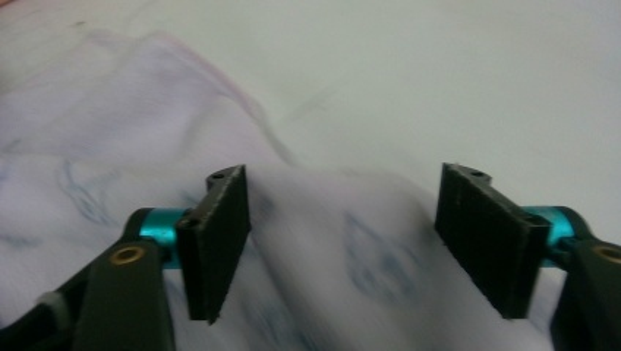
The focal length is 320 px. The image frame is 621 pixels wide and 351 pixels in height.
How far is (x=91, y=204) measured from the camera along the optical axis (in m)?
0.12

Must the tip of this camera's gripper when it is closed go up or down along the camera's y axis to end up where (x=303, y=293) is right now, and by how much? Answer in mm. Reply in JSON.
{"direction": "down", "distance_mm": 35}

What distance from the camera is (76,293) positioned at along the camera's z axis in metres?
0.06

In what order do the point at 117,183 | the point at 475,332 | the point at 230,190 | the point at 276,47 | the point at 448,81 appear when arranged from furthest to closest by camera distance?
the point at 276,47 → the point at 448,81 → the point at 117,183 → the point at 475,332 → the point at 230,190

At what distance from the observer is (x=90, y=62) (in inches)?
7.59

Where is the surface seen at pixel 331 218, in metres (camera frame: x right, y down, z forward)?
(0.009, 0.017, 0.131)

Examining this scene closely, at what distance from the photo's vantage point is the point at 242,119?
15.8cm

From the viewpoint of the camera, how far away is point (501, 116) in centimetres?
14.6

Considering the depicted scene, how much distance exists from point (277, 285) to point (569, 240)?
0.09 m

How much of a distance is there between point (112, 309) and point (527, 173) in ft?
0.49

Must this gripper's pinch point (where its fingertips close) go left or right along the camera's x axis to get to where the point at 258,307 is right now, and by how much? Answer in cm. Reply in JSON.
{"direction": "left", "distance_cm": 2.8}

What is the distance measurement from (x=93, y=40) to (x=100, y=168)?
11.5 cm

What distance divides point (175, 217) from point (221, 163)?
0.06 m

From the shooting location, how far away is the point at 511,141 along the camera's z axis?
0.14 m

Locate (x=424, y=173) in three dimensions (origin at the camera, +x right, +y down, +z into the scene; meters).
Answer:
(0.049, -0.001, 0.136)

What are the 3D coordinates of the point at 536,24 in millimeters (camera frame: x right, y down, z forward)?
(123, -82, 170)

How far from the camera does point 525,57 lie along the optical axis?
161mm

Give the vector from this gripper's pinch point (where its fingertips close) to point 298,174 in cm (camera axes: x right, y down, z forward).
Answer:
(-1.4, -0.9, 2.5)

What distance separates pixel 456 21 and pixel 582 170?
4.01 inches

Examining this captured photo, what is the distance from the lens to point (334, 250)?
0.12 m

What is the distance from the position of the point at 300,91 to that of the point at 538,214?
12.0 cm

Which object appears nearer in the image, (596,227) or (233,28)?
(596,227)

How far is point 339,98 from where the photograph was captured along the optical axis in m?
0.16

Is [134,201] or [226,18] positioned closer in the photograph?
[134,201]

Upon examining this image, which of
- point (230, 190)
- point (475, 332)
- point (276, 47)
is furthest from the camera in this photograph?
point (276, 47)

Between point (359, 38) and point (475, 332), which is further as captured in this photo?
point (359, 38)

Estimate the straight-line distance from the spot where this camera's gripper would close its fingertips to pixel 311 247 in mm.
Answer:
25
